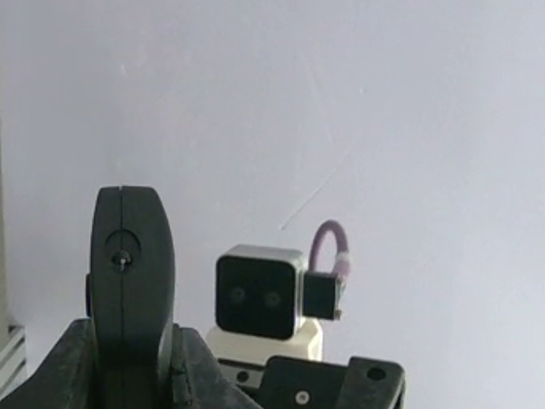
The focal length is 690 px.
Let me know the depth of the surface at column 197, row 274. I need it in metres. Approximately 0.780 metres.
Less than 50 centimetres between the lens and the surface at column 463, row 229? Nope
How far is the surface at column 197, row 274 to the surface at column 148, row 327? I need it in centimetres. It's about 68.1 centimetres.
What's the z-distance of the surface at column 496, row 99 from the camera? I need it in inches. Approximately 30.2 inches.
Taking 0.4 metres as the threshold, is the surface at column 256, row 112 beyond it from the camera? Yep
